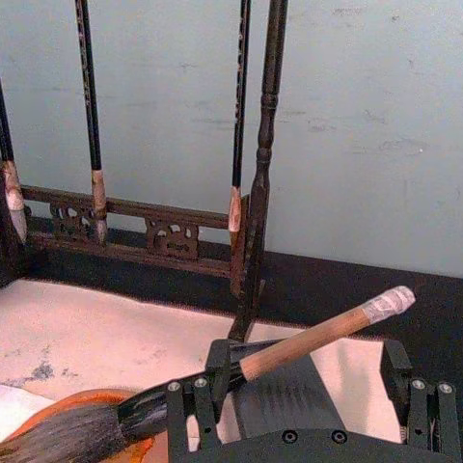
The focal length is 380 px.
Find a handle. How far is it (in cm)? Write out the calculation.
Location: (394, 301)
Edges: (242, 373), (412, 293)
Apparent span = √((412 − 242)² + (373 − 293)²) = 188 px
Real span ≈ 11.5 cm
Distance = focal length × real span / apparent span = 380 × 11.5 / 188 = 23.2 cm
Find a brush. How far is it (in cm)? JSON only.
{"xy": [86, 434], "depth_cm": 19.7}
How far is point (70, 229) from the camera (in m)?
0.350
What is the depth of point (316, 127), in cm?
44.3
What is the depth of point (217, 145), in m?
0.468
